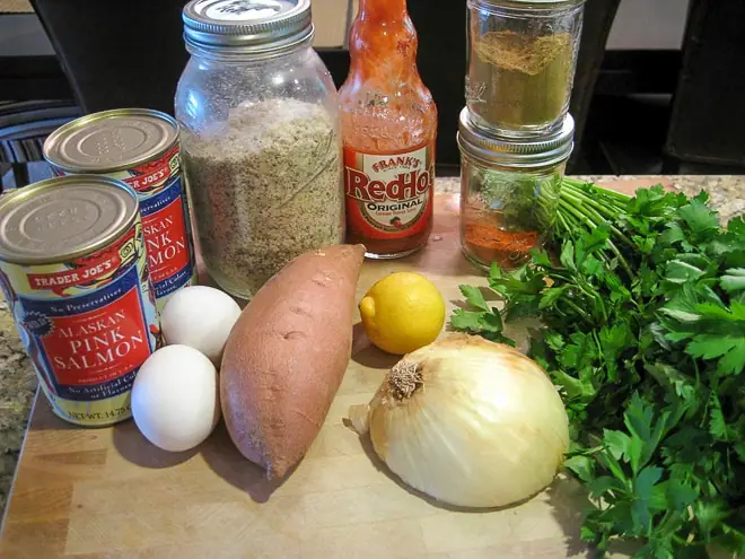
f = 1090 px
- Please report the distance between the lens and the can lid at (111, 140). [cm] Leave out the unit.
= 60.7
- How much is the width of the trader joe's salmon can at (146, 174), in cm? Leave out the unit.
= 6.7
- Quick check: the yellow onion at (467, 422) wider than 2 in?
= Yes.
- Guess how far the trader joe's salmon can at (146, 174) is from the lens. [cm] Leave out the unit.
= 58.8
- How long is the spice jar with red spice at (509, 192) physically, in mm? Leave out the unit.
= 110
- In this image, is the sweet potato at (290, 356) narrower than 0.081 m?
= Yes.
